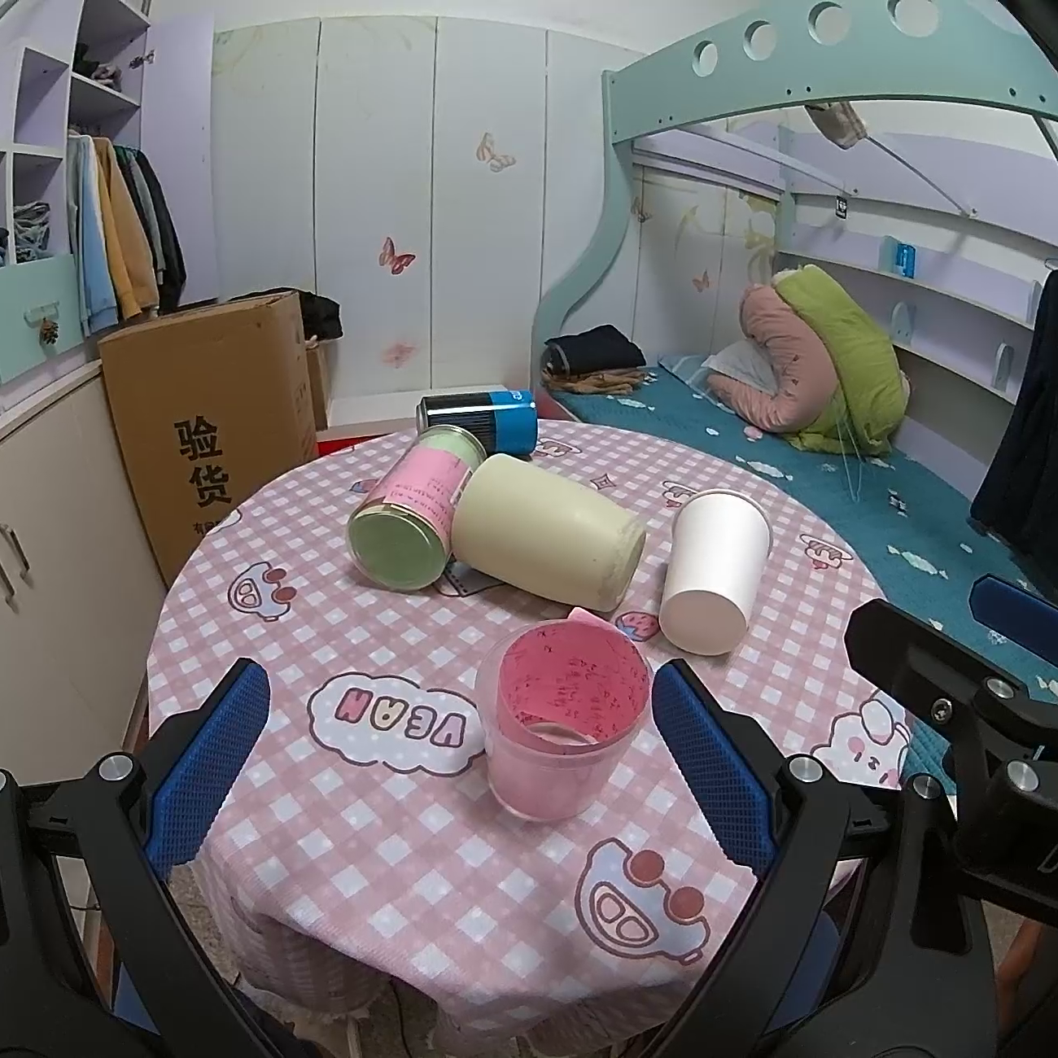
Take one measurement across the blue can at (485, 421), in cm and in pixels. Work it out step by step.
Physical size ≈ 11.4 cm
Edges: (416, 417), (536, 424)
Size in the image = sqrt((536 - 416)^2 + (424 - 417)^2) = 120 px
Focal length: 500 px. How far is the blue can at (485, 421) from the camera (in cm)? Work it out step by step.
Distance from the camera = focal length * physical size / size in the image = 500 * 11.4 / 120 = 47.5 cm
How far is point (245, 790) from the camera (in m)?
0.20
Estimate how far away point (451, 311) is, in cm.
163.9
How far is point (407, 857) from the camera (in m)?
0.17
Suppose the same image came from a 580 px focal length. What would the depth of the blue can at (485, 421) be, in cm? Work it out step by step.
Distance from the camera = focal length * physical size / size in the image = 580 * 11.4 / 120 = 55.1 cm
